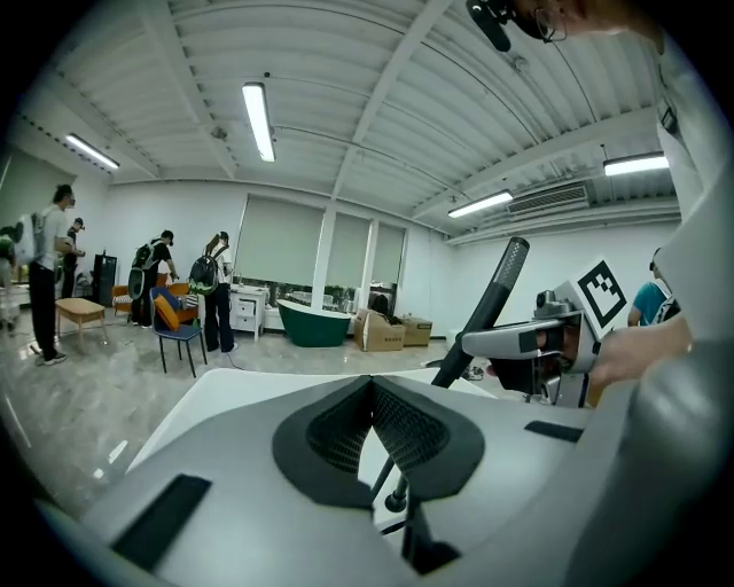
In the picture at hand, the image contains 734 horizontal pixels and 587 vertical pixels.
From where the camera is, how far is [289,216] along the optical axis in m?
2.909

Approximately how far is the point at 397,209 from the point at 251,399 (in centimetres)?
359.6

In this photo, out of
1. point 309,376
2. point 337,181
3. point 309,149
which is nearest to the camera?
point 309,376

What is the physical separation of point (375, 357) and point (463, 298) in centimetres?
253.5

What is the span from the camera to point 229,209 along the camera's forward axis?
2460 mm

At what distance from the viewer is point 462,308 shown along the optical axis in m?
3.723

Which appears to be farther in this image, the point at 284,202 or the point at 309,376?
the point at 284,202

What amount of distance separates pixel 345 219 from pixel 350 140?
166.1cm

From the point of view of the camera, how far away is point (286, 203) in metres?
2.855

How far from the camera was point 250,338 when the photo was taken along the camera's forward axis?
2.361 meters

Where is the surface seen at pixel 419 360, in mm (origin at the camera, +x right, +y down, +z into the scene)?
(812, 1087, 2648)

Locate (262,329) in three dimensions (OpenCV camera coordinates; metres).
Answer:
(-1.875, 0.630, 2.725)

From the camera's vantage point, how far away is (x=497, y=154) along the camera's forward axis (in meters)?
1.416

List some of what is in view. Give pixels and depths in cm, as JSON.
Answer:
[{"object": "green tub", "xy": [313, 322], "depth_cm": 246.9}]

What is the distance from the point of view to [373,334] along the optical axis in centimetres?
272.9

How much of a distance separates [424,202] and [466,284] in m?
2.072

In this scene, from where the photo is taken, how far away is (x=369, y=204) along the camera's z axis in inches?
120.50

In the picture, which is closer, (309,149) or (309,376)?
(309,376)
